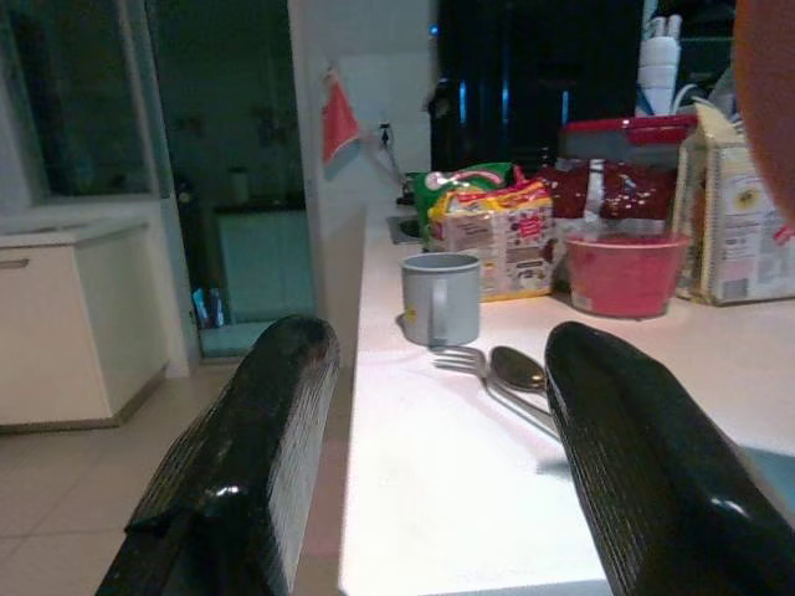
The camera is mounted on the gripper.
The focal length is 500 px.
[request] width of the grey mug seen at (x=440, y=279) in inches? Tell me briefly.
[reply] 2.8 in, roughly.
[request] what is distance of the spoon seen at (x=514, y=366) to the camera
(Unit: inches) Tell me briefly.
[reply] 15.6 in or so.
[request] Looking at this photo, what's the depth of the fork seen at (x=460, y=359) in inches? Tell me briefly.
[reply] Close to 17.5 in.
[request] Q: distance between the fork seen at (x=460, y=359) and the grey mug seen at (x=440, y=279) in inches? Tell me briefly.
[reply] I get 2.9 in.
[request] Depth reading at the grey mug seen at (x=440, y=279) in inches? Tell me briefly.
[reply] Around 17.9 in.
